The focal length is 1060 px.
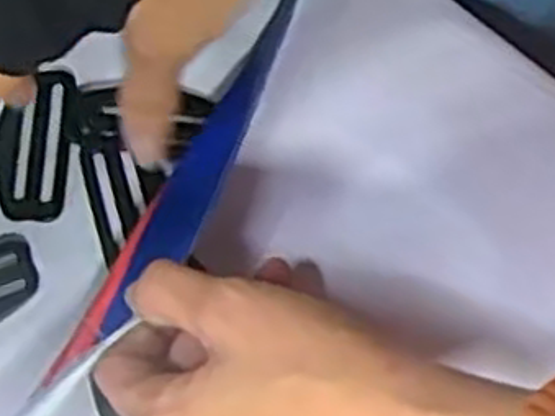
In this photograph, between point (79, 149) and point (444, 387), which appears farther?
point (79, 149)

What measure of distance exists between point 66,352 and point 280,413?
0.100m

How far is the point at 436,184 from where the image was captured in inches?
15.59

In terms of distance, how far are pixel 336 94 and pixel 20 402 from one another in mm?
161

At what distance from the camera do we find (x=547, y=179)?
1.295 feet

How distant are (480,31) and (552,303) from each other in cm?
11.0

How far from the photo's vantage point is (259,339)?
31.0 centimetres

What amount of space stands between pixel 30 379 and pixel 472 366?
6.27 inches

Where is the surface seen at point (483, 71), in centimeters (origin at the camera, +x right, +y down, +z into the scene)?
(7.9, -5.2, 40.9)

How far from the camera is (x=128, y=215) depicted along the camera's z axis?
401 millimetres

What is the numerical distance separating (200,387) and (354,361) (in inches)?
1.92

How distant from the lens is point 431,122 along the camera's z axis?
403 millimetres

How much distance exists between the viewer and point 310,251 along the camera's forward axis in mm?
390

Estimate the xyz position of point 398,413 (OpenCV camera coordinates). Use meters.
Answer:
(0.033, 0.056, 0.284)

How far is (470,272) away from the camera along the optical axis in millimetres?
384

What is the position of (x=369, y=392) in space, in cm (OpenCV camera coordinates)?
(2.5, 5.1, 29.1)

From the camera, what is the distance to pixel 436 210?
15.48 inches

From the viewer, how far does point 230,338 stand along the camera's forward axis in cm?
31.5

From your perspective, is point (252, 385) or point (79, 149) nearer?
point (252, 385)

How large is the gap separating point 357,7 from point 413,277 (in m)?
0.106

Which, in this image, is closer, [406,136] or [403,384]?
[403,384]
